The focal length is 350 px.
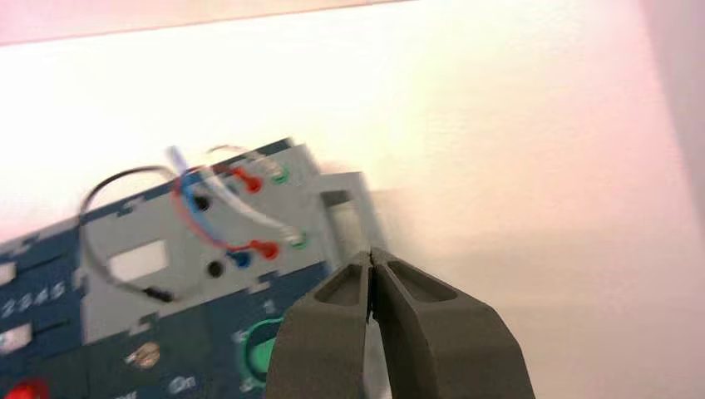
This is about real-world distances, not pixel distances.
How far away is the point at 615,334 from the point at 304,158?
29.9 cm

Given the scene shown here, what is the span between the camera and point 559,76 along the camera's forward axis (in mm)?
367

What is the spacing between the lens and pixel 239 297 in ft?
0.857

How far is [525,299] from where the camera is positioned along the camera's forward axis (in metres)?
0.312

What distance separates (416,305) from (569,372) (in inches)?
11.42

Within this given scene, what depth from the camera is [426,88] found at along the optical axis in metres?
0.386

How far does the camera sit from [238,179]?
0.953ft

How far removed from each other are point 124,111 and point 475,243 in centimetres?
44.1

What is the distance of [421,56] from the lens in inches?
15.67

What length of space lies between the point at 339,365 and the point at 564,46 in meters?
0.435

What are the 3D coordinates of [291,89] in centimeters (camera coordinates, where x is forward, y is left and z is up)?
(41.1, 6.5, 13.1)

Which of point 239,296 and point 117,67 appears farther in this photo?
point 117,67

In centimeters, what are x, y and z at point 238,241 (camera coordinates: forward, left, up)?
(27.5, 8.5, -3.1)

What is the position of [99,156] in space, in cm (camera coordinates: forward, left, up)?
(42.4, 30.0, 5.4)

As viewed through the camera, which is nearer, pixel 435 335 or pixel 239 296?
pixel 435 335

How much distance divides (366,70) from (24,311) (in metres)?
0.391

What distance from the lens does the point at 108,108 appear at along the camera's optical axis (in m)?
0.444

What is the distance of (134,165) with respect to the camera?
0.413m

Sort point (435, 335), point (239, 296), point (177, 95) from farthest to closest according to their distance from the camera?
point (177, 95) > point (239, 296) > point (435, 335)

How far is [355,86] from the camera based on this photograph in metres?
0.399

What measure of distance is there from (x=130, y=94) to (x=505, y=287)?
0.486 meters

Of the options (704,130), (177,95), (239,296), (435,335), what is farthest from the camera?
(177,95)

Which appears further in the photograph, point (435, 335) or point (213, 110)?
point (213, 110)
